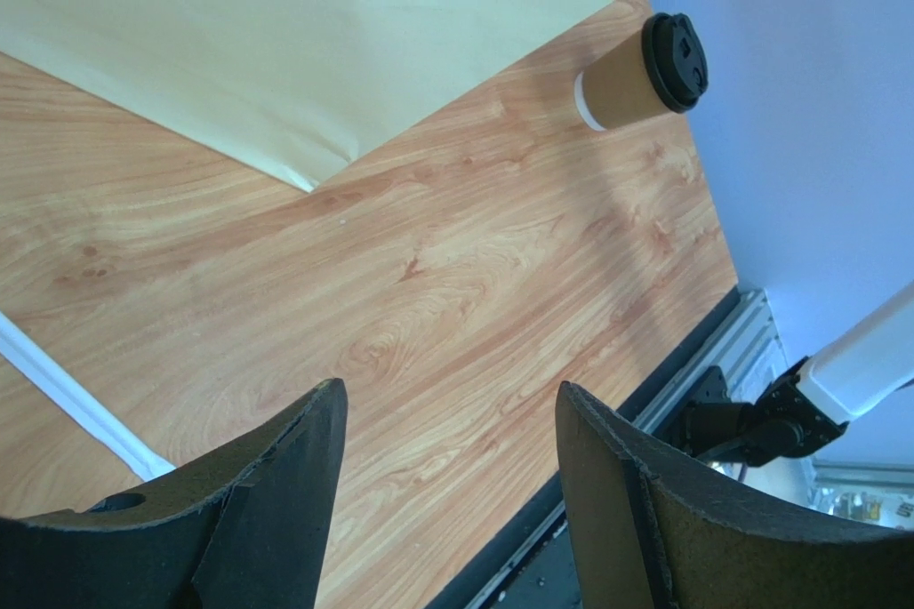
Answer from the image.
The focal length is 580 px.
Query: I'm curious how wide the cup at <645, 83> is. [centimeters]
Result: 7cm
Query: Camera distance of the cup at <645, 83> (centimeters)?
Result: 50cm
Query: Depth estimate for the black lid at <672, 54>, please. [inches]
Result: 19in
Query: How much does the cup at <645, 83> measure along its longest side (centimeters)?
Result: 12cm
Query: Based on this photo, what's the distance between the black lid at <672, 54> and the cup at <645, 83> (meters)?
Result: 0.03m
